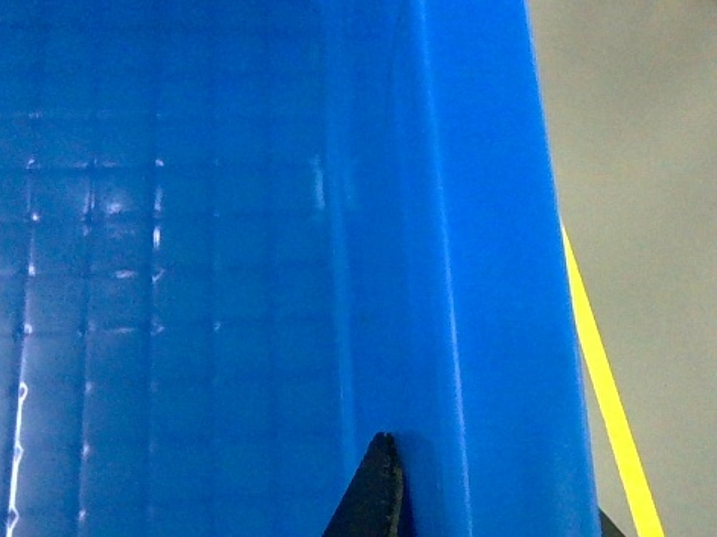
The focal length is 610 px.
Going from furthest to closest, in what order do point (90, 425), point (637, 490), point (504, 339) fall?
point (637, 490) > point (90, 425) > point (504, 339)

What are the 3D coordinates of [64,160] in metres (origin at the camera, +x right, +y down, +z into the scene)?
(-0.108, -0.039, 0.236)

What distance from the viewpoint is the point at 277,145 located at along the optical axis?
24.0cm

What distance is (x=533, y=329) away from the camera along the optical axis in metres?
0.066

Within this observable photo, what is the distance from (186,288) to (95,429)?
0.056 m

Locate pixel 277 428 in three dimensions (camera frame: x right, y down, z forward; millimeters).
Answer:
(-28, 55, 209)

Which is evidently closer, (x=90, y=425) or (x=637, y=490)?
(x=90, y=425)

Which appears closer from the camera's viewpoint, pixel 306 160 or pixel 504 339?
pixel 504 339

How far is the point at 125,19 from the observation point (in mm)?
252

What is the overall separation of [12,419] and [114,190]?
0.086 metres

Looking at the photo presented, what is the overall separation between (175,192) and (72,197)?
0.037 metres

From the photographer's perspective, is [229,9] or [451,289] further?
[229,9]

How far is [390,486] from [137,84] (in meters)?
0.216

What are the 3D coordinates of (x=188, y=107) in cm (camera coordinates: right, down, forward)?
(-6.5, -6.2, 24.3)

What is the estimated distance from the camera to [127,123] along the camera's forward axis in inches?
9.50

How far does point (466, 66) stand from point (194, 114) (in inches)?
7.33

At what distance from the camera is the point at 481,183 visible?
0.231ft

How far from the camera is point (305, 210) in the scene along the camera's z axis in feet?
0.767

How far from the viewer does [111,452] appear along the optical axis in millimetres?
204

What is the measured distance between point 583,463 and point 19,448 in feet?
0.657

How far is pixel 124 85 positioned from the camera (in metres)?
0.245

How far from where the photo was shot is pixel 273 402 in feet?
0.694

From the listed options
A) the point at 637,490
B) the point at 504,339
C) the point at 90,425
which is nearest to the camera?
the point at 504,339
